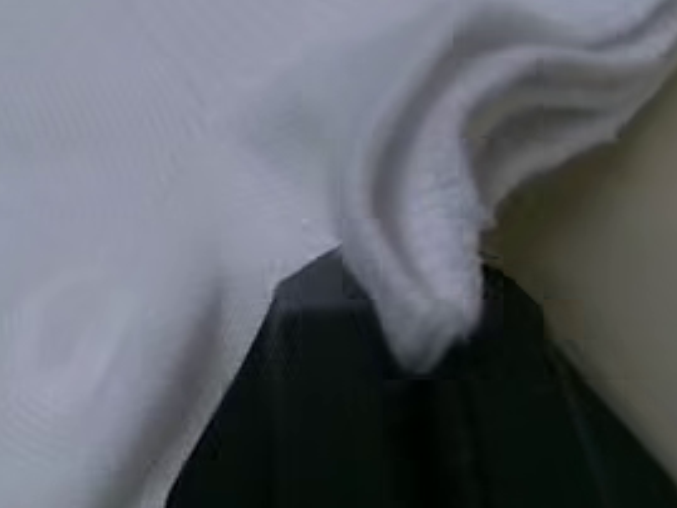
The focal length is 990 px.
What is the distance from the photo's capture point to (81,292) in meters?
0.11

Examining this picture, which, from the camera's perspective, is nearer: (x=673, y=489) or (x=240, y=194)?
(x=673, y=489)

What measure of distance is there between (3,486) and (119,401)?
0.02 metres

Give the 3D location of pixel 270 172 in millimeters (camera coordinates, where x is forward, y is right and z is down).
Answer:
(103, -7, -9)

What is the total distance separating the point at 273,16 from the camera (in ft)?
0.38

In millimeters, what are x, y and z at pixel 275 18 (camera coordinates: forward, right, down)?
(114, -8, -28)

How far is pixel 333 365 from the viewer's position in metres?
0.07

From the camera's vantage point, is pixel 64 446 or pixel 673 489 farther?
pixel 64 446

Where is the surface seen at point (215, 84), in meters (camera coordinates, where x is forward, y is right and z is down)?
(0.116, -0.015, -0.020)

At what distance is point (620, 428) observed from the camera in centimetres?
6.9

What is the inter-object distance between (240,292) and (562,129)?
0.114 ft

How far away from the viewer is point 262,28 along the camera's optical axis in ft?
0.38

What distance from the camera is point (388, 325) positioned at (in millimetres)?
73

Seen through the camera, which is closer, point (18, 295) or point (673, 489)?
point (673, 489)

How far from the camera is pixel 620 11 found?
0.300ft

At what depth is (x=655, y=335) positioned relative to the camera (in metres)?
0.10

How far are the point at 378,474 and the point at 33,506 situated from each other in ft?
0.16

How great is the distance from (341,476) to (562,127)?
4.6 centimetres

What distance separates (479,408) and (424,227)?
1.6cm

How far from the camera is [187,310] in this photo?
9.7 cm
